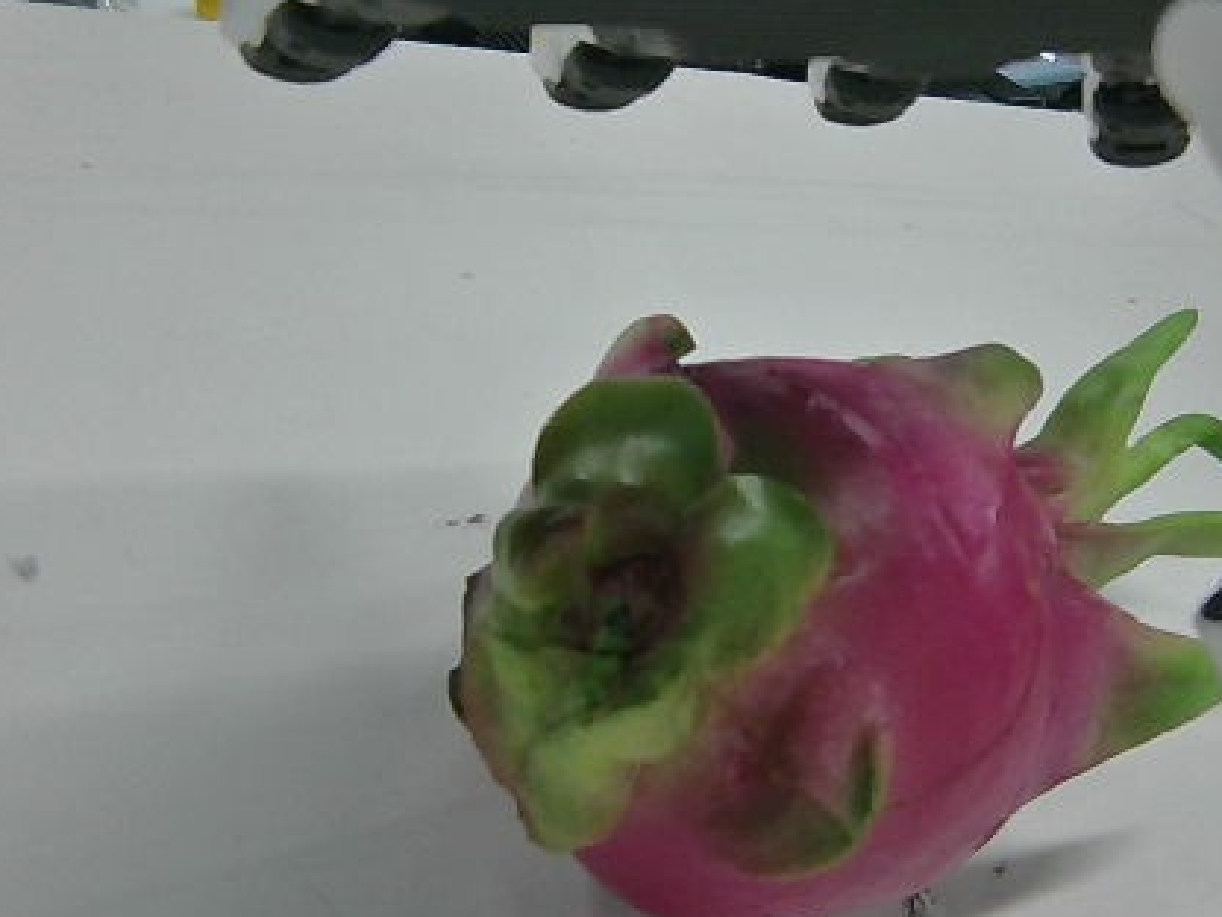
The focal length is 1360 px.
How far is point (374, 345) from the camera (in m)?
0.39
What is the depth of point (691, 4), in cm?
9.6
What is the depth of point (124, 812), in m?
0.24
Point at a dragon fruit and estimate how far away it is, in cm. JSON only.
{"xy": [797, 636], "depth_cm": 19.1}
